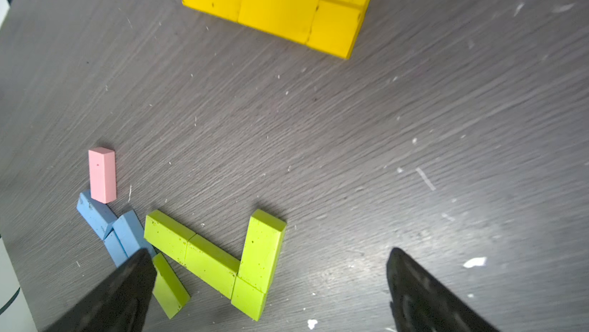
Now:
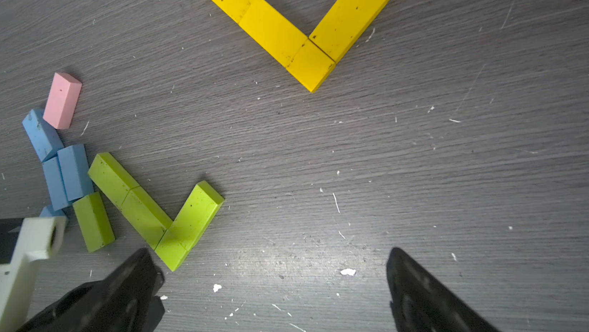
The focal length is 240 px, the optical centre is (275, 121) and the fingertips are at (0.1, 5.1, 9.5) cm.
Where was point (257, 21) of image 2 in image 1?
[256, 8]
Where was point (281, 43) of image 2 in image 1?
[291, 19]
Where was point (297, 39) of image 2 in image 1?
[308, 5]
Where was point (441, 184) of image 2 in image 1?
[575, 102]
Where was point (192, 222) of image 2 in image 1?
[259, 260]
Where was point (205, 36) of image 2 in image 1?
[209, 52]
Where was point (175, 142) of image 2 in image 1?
[216, 175]
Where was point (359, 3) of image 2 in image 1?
out of view
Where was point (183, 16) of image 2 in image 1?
[182, 42]
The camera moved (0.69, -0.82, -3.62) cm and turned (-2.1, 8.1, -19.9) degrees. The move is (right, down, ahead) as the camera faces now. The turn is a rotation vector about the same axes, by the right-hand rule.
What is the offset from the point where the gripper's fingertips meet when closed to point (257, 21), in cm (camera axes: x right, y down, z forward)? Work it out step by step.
Match in image 1: (256, 8)
Lens distortion: small
Corrected for the turn = (256, 8) rotated by (2.1, -8.1, 19.9) degrees = (264, -10)
Disparity in y = -10 - 21 = -31 px
Pixels from centre = -10 - 121 = -131 px
Depth = (focal length * move down - pixels from centre * move ahead) / disparity = (240 * (-0.82) - (-131) * (-3.62)) / (-31) = (-196.8 - 474.22) / (-31) = -671.02 / (-31) = 21.6 cm
Right of the camera ~ -1.6 cm
Down from the camera ~ -8.4 cm
From the fingertips = (right, down, depth) - fingertips = (-1.6, -8.4, 21.6) - (0.1, 5.1, 9.5) = (-1.7, -13.5, 12.1) cm
Between the fingers? no
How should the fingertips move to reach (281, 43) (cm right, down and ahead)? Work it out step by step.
Match in image 1: (291, 19)
Lens distortion: small
Corrected for the turn = (291, 19) rotated by (2.1, -8.1, 19.9) degrees = (293, 16)
Disparity in y = 16 - 43 = -27 px
Pixels from centre = 16 - 121 = -105 px
Depth = (focal length * move down - pixels from centre * move ahead) / disparity = (240 * (-0.82) - (-105) * (-3.62)) / (-27) = (-196.8 - 380.1) / (-27) = -576.9 / (-27) = 21.4 cm
Right of the camera ~ 0.5 cm
Down from the camera ~ -6.5 cm
From the fingertips = (right, down, depth) - fingertips = (0.5, -6.5, 21.4) - (0.1, 5.1, 9.5) = (0.4, -11.6, 11.9) cm
Between the fingers? no
